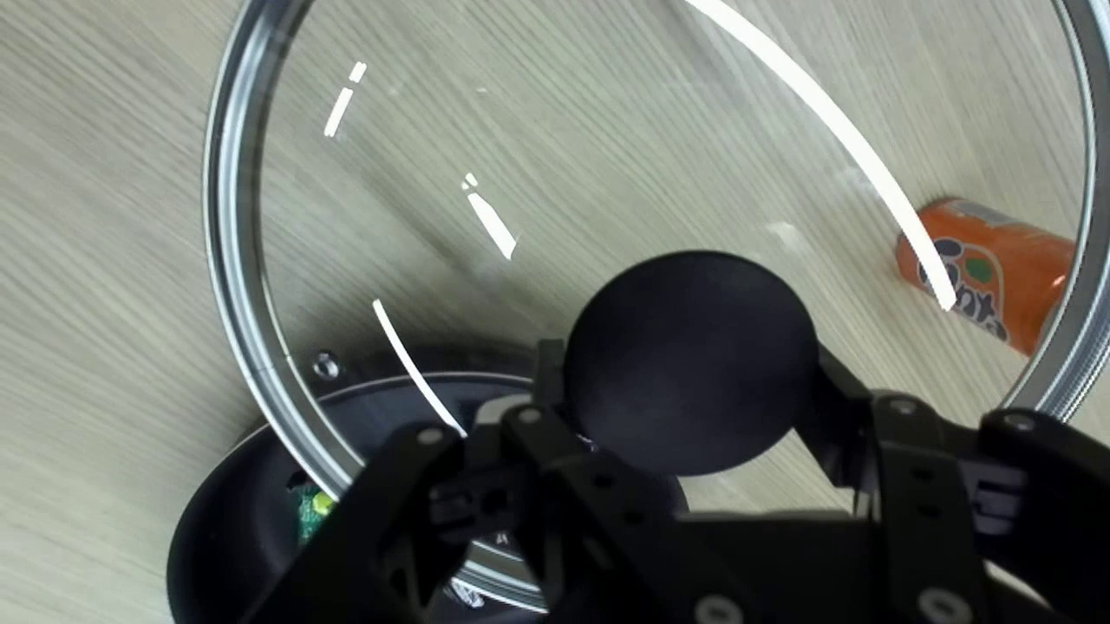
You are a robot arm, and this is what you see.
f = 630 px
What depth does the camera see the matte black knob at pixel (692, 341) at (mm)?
143 millimeters
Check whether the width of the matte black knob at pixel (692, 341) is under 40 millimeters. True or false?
False
